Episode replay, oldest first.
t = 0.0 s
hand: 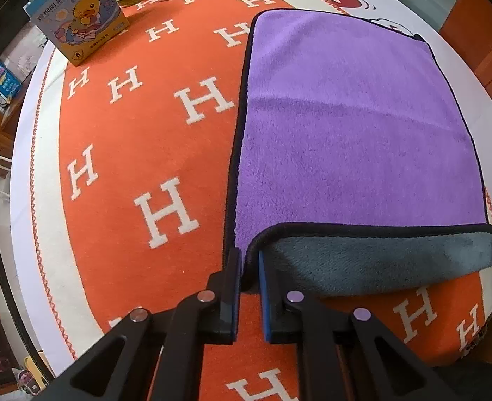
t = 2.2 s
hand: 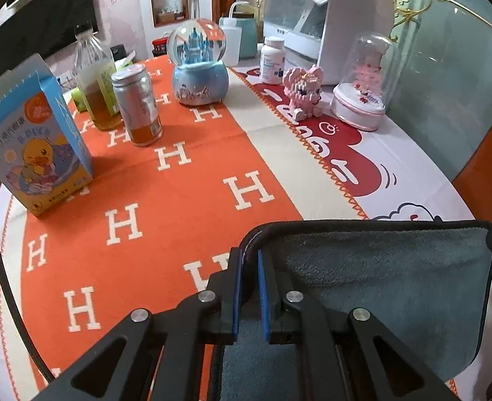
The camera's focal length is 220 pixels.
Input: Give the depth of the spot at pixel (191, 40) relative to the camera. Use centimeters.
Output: 27.1cm
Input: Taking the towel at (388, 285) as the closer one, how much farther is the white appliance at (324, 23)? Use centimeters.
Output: 12.9cm
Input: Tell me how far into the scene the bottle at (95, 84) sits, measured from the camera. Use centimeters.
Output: 24.4cm
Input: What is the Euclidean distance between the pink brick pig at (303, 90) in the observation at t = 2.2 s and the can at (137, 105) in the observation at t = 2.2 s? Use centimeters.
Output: 24.1cm
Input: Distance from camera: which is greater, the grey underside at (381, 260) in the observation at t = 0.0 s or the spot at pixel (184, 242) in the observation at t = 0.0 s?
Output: the spot at pixel (184, 242) in the observation at t = 0.0 s
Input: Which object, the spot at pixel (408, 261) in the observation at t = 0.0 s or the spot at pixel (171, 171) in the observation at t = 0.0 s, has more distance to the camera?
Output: the spot at pixel (171, 171) in the observation at t = 0.0 s
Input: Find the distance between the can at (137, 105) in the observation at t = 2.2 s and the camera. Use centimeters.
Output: 23.6cm
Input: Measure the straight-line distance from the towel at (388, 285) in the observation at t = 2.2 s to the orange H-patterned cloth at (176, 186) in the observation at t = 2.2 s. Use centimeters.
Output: 24.5cm
